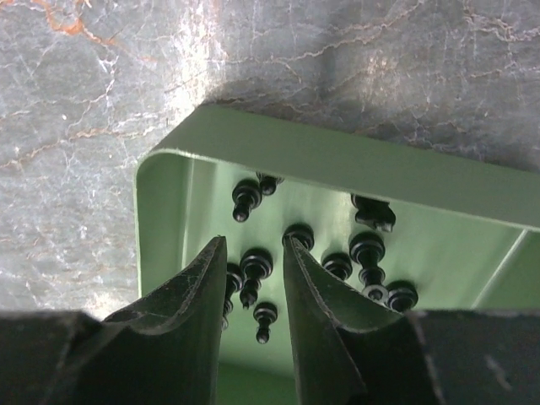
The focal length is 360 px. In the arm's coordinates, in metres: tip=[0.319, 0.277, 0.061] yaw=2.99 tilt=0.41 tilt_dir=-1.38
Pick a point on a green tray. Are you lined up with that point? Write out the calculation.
Green tray: pixel (375, 181)
Going straight down, the gripper lands at: (266, 198)
Offset right in the image ≈ 0.044 m
Offset up in the image ≈ 0.033 m
Image right, in the arm's axes = (cos(yaw), sin(yaw)) = (cos(2.99), sin(2.99)) = (-0.989, 0.151)
Image up, in the arm's axes = (-sin(yaw), cos(yaw)) = (-0.151, -0.989)
Move = offset right × image right + offset up × image up = 0.044 × (-0.989, 0.151) + 0.033 × (-0.151, -0.989) = (-0.048, -0.026) m
Goal = tip + move = (0.319, 0.277) + (-0.048, -0.026) = (0.271, 0.251) m
Distance to move = √((-0.048)² + (-0.026)²) = 0.055 m
Lined up (within 0.02 m)? 0.055 ≥ 0.02, so no
